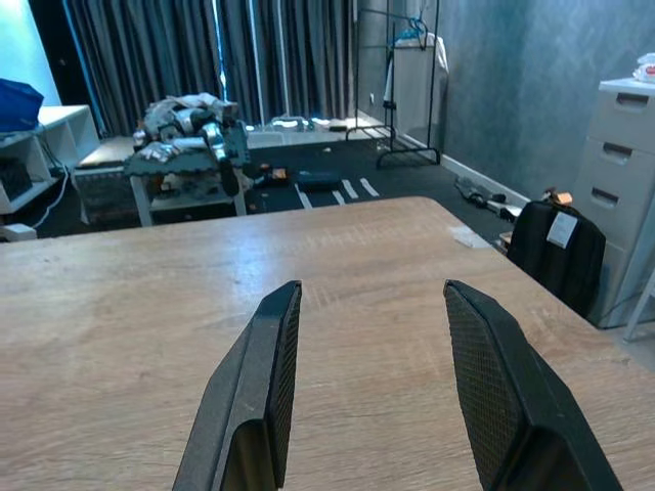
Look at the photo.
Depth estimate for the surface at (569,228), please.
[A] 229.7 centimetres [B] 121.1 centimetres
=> B
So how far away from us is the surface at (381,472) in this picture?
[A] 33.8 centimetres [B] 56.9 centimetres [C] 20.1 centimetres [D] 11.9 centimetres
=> C
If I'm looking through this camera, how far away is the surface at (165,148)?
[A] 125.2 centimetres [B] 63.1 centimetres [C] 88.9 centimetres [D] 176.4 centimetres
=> D
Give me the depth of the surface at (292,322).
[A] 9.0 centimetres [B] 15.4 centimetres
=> A
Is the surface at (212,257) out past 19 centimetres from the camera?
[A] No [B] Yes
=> B
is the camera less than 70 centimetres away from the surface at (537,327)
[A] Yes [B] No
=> A
